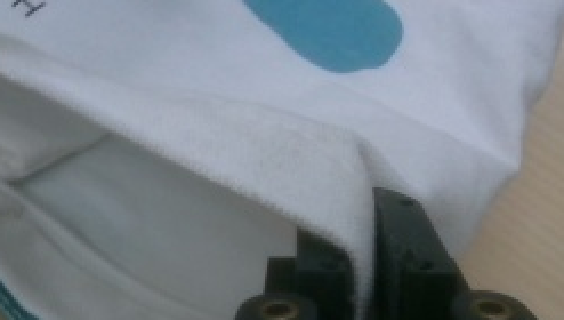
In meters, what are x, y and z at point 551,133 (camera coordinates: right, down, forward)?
(0.139, -0.014, 0.250)

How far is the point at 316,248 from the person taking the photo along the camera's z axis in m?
0.086

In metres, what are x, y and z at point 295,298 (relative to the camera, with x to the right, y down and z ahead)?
(0.002, 0.020, 0.072)

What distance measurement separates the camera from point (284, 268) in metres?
0.085

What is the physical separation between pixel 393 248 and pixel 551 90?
0.240 meters

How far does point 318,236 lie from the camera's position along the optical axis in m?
0.090

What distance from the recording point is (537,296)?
7.36 inches

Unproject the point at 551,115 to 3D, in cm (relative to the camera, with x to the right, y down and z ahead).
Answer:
(14.4, -2.4, 25.9)

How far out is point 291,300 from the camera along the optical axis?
71mm

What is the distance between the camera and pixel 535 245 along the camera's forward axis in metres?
0.203

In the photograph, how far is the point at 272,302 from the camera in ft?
0.232

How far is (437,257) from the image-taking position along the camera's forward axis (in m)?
0.077

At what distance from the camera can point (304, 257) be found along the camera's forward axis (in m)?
0.082
